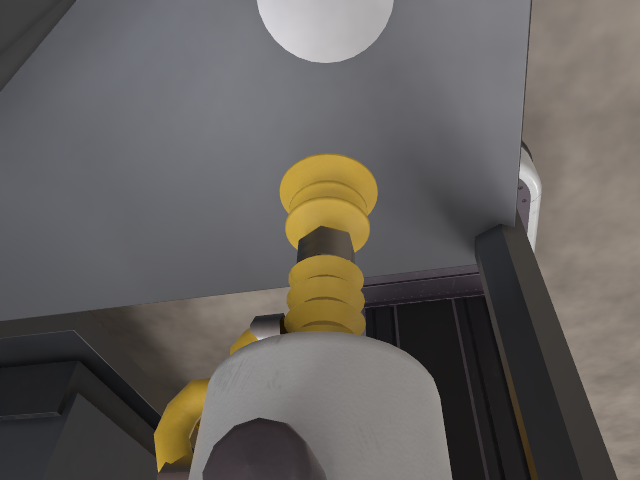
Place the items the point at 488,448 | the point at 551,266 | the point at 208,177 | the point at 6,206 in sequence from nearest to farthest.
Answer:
the point at 208,177 < the point at 6,206 < the point at 488,448 < the point at 551,266

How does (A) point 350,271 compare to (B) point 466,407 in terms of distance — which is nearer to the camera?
(A) point 350,271

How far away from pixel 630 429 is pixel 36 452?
2.331 m

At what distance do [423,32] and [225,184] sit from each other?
13.9 cm

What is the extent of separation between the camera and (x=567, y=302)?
5.102 ft

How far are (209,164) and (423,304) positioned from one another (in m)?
0.930

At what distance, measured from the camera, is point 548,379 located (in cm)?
23.2

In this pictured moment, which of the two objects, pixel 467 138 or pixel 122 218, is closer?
pixel 467 138

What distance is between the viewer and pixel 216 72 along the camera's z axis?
0.241m

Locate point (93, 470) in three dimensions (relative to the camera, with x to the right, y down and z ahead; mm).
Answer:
(-568, 578, 1223)

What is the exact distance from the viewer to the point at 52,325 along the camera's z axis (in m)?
1.218

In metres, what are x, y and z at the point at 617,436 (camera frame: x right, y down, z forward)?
(1.367, 0.903, 2.241)

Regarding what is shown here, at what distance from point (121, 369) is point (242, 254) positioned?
1.189 metres

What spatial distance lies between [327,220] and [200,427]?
0.171 ft

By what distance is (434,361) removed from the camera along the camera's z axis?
1031 mm

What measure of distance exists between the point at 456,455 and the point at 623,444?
192.5 centimetres

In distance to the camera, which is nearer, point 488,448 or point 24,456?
point 488,448

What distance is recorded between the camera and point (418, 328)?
109.6cm

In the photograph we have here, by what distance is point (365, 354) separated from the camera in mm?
70

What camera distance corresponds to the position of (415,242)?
0.321 meters

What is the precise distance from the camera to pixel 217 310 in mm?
1653

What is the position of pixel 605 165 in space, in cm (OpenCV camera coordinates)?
(68.8, -18.0, 117.5)

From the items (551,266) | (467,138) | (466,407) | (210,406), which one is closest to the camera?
(210,406)
